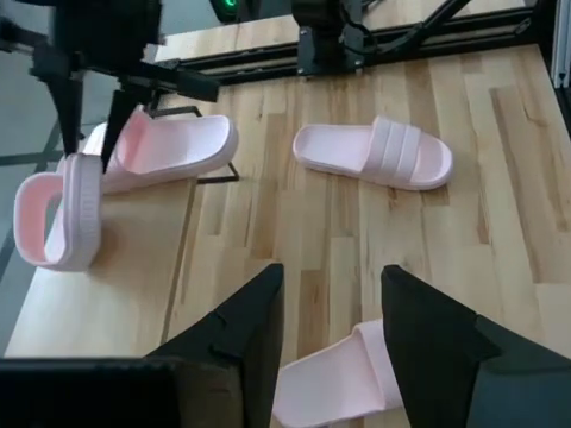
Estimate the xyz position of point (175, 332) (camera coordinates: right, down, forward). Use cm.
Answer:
(-16.0, 17.3, 56.9)

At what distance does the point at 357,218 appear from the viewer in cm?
58.2

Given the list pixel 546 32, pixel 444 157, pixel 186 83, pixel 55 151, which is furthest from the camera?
pixel 55 151

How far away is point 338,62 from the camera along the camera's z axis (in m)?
0.712

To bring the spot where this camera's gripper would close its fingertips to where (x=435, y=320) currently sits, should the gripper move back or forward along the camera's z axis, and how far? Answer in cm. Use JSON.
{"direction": "back", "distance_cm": 3.8}

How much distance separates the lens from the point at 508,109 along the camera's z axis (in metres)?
0.603

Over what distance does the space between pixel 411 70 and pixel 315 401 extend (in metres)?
0.572

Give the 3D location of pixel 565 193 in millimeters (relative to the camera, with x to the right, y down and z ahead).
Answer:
(394, -29, 519)

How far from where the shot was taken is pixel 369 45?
0.716 m

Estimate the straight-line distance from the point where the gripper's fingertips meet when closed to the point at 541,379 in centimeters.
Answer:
6.7

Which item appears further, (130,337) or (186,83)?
(130,337)

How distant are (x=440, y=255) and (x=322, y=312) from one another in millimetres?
182

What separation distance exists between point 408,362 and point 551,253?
1.708 ft

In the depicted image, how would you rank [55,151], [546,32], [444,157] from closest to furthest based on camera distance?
[444,157] → [546,32] → [55,151]

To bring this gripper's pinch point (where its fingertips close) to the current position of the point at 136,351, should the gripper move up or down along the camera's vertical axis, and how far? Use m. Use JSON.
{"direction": "down", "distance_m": 0.126}

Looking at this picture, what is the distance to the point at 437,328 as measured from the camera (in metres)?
0.069

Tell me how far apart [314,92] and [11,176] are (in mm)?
2059

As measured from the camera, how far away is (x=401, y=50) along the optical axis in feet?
2.268

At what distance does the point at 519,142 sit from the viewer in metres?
0.572

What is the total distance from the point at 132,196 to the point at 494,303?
0.490 metres

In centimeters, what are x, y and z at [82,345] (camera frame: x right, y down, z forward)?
(-22.3, 14.5, 43.2)

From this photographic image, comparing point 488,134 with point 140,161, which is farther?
point 488,134

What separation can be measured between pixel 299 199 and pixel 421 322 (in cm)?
55.0

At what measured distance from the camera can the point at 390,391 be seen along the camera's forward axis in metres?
0.438

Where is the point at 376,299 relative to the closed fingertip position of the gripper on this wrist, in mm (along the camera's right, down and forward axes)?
(109, 96, 411)

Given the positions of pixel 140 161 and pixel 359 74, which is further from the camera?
pixel 359 74

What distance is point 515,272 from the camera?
488 mm
